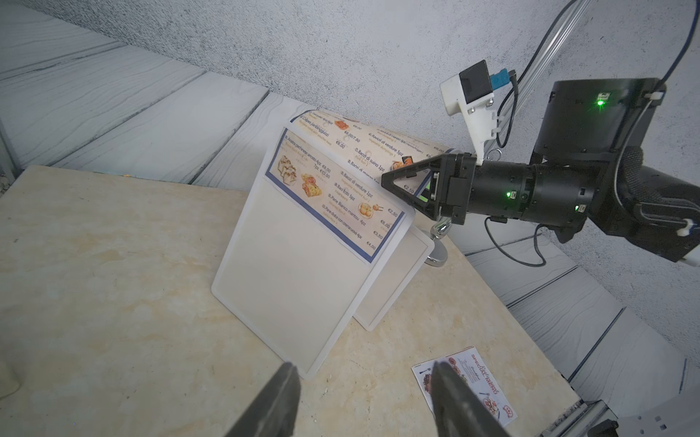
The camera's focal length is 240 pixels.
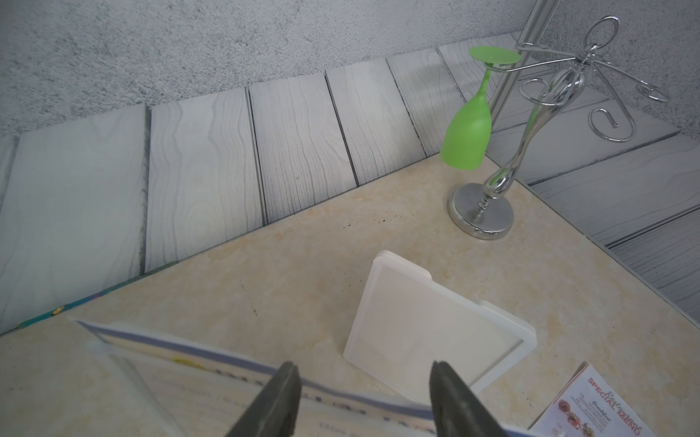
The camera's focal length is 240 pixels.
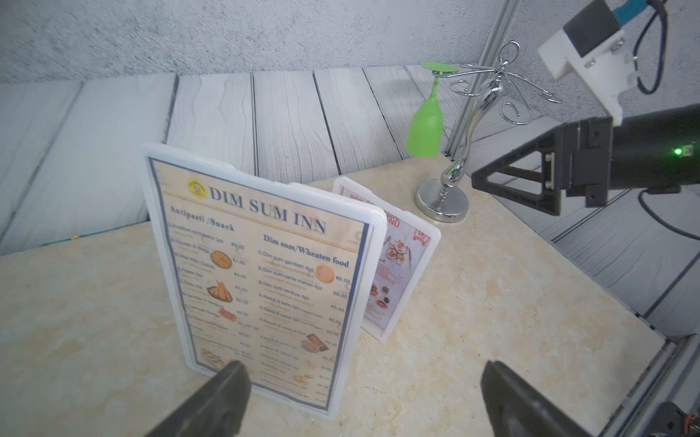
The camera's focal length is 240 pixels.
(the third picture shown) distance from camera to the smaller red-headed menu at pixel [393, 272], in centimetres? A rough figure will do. Close to 35 cm.
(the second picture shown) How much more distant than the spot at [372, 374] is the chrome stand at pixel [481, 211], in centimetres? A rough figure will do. by 18 cm
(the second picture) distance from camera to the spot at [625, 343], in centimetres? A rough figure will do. The spot at [625, 343] sits about 43 cm away.
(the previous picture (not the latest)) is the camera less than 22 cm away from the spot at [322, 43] No
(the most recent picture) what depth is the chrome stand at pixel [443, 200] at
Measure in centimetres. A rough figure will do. It's about 64 cm away.
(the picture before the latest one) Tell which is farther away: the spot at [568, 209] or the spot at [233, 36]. The spot at [568, 209] is the more distant one.
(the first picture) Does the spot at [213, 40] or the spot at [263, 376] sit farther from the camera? The spot at [213, 40] lies farther out.
